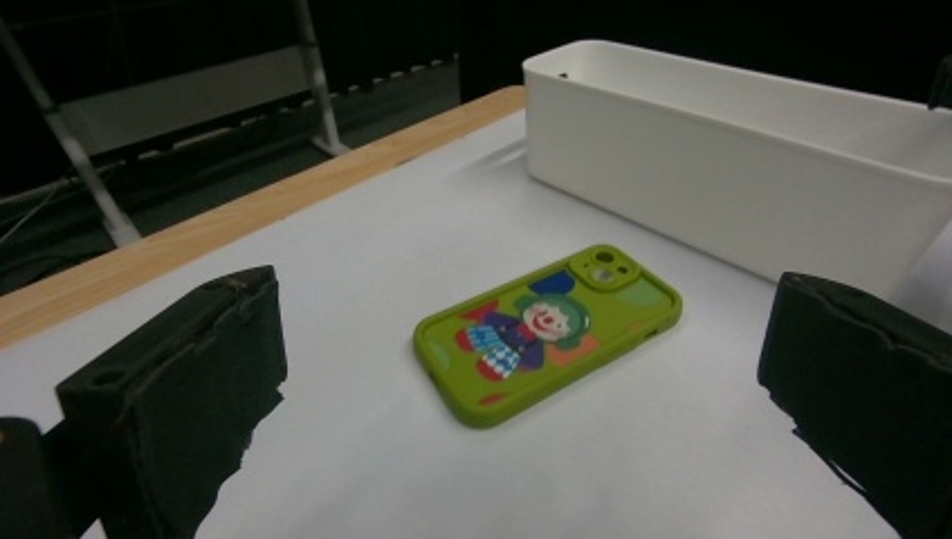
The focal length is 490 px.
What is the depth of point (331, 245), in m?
0.354
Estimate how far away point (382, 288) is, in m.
0.316
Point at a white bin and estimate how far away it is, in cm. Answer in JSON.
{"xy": [789, 174], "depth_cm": 26.4}
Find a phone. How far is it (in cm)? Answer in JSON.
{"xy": [513, 342], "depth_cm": 26.4}
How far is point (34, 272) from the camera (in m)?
1.362
